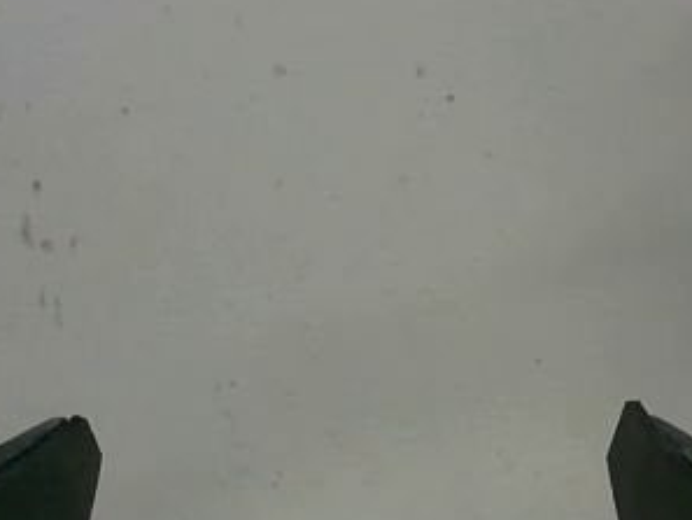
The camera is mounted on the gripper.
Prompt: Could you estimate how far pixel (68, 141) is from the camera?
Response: The depth is 0.539 m.

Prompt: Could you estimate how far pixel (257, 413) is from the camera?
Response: The depth is 0.474 m.

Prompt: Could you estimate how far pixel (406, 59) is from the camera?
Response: The depth is 0.598 m.

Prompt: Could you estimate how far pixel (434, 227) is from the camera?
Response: The depth is 0.540 m.

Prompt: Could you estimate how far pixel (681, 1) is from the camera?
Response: The depth is 0.657 m.

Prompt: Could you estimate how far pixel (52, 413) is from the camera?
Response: The depth is 0.462 m.

